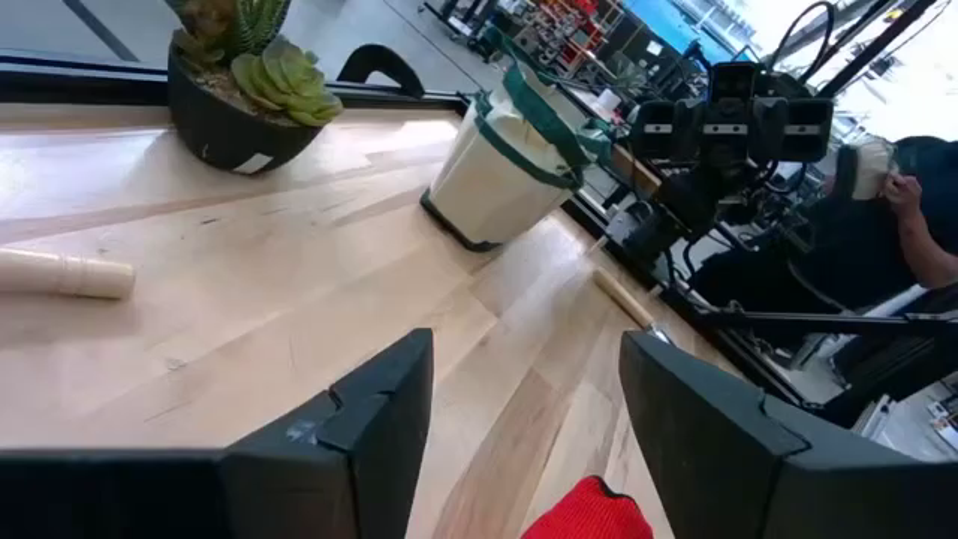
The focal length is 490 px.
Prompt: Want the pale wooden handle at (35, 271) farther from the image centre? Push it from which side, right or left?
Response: right

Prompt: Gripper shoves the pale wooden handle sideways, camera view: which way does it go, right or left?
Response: left

